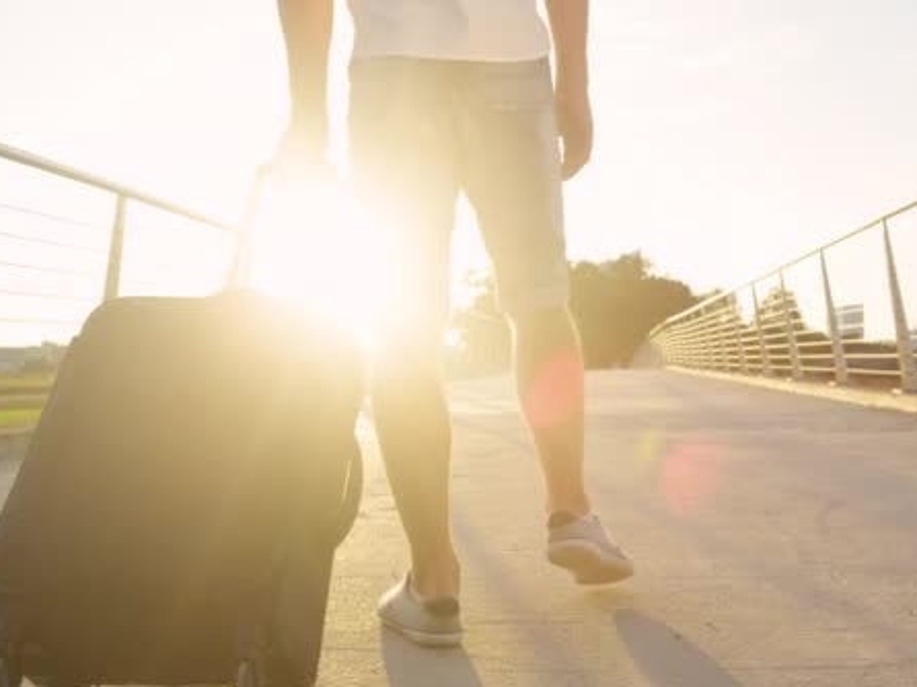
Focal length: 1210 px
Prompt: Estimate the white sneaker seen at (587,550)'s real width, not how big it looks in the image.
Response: Around 0.10 metres

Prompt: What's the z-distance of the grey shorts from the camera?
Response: Around 2.26 metres

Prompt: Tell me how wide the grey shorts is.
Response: Around 0.38 metres

